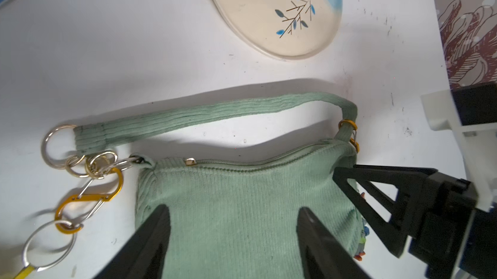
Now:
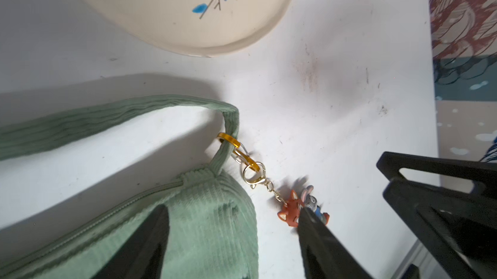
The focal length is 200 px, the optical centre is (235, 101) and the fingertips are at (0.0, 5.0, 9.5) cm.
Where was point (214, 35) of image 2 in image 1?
[287, 48]
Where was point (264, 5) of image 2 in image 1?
[317, 35]
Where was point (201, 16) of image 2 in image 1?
[281, 36]
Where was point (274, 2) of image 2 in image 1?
[324, 34]
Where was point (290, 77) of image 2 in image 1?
[332, 87]
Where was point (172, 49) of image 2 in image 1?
[265, 53]
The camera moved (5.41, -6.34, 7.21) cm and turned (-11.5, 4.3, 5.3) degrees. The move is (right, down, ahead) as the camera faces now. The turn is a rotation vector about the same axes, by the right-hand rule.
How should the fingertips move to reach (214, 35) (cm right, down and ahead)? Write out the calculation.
In image 1: (287, 48)
Lens distortion: small
Corrected for the turn = (287, 48) rotated by (11.5, -4.3, -5.3) degrees = (267, -1)
Shift in x = 267 - 214 = 53 px
Pixels from centre = 267 - 235 = 32 px
Depth = (focal length * move right - pixels from centre * move ahead) / shift = (200 * 5.41 - 32 * 7.21) / 53 = (1082 - 230.72) / 53 = 851.28 / 53 = 16.1 cm
Right of the camera: about -1.7 cm
Down from the camera: about -5.0 cm
Offset = (right, down, depth) - fingertips = (-1.7, -5.0, 16.1) - (0.0, 5.0, 9.5) = (-1.7, -10.0, 6.6) cm
Would closing now pinch that exact spot? no
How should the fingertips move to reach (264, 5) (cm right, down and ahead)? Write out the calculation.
In image 1: (317, 35)
Lens distortion: small
Corrected for the turn = (317, 35) rotated by (11.5, -4.3, -5.3) degrees = (298, -18)
Shift in x = 298 - 264 = 34 px
Pixels from centre = 298 - 235 = 63 px
Depth = (focal length * move right - pixels from centre * move ahead) / shift = (200 * 5.41 - 63 * 7.21) / 34 = (1082 - 454.23) / 34 = 627.77 / 34 = 18.5 cm
Right of the camera: about 2.7 cm
Down from the camera: about -8.3 cm
Offset = (right, down, depth) - fingertips = (2.7, -8.3, 18.5) - (0.0, 5.0, 9.5) = (2.7, -13.3, 9.0) cm
Would closing now pinch that exact spot? no
